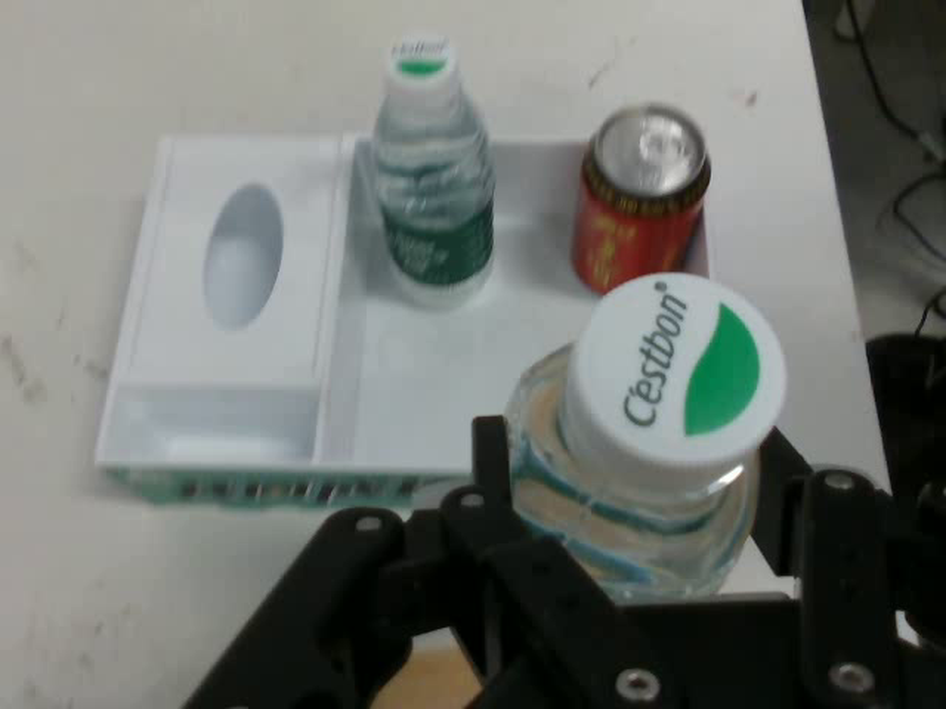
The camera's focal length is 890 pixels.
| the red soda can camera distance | 17.1 in |
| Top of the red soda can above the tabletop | 4.8 in |
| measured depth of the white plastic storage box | 17.4 in |
